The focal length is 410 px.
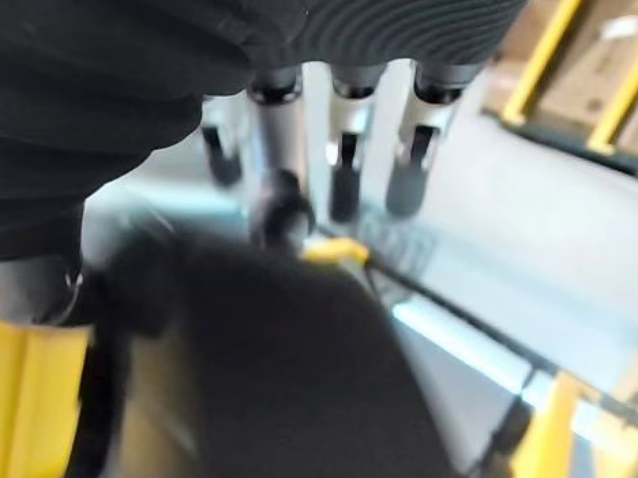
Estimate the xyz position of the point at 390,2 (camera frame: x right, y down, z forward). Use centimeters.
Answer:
(2.9, -9.8, 17.0)

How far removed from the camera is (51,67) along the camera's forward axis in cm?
10.0

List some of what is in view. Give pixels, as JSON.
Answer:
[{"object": "housing", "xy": [273, 402]}]

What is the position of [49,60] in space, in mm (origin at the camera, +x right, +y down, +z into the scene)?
(-68, -45, 98)

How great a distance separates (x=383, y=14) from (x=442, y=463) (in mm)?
168

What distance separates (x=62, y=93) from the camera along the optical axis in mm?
104

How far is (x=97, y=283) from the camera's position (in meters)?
0.17

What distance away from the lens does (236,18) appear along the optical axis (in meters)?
0.12

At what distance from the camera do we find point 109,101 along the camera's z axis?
0.11 m

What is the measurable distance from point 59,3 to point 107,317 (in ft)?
0.38

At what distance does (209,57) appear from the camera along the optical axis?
0.398 feet

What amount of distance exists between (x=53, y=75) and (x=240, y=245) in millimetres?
83

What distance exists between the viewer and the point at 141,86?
11.4 cm

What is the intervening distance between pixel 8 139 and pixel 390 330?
0.439ft

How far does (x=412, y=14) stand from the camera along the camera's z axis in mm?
178
